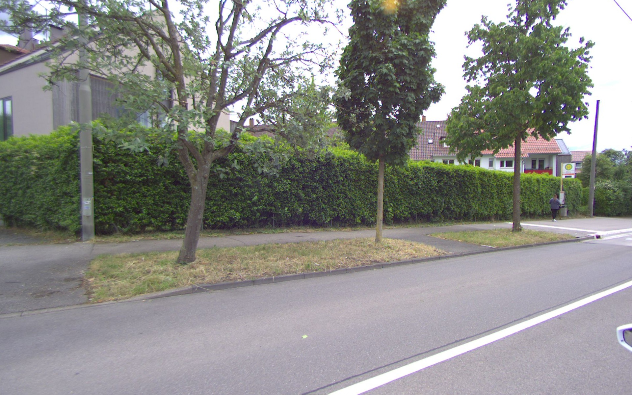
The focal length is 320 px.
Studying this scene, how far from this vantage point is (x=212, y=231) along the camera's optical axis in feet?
32.5

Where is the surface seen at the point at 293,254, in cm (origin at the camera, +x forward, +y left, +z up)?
(710, 54, -114)

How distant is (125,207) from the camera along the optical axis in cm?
887

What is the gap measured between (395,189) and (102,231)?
11037 millimetres

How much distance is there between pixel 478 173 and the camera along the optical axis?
1816 centimetres

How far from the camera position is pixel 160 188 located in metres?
9.24

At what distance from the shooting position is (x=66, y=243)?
7.55 m

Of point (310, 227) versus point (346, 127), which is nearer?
point (346, 127)

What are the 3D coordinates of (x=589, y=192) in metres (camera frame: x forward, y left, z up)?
(29.46, -24.66, 0.69)

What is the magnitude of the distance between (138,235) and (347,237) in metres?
5.84

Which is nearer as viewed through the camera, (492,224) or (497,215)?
(492,224)

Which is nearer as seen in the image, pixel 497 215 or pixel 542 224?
pixel 542 224

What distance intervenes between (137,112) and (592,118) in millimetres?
33354

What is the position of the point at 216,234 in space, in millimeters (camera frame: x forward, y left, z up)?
(9621, 3028, -989)

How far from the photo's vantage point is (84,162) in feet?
26.2

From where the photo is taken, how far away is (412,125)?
8.61 metres

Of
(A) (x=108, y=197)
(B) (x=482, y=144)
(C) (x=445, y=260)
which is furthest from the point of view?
(B) (x=482, y=144)

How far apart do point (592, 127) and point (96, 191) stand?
111ft

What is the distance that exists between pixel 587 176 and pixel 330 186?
26.2m

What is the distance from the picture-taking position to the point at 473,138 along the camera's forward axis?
42.2ft

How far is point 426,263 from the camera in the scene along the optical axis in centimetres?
753

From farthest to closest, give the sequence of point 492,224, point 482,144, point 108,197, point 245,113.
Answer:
point 492,224
point 482,144
point 108,197
point 245,113

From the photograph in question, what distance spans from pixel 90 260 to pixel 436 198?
14455 millimetres
